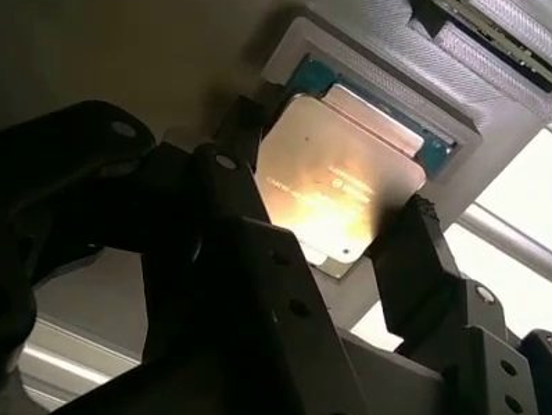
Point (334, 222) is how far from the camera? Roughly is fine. Depth: 15 cm.
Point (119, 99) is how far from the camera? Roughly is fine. Depth: 15 cm.
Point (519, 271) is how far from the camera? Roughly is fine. Depth: 18 cm.
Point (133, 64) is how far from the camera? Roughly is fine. Depth: 14 cm.
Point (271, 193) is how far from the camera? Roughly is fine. Depth: 15 cm.
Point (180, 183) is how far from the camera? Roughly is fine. Depth: 11 cm.
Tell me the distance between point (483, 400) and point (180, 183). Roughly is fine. I'd say 7 cm.
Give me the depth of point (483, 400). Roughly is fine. Point (483, 400) sits about 8 cm away.
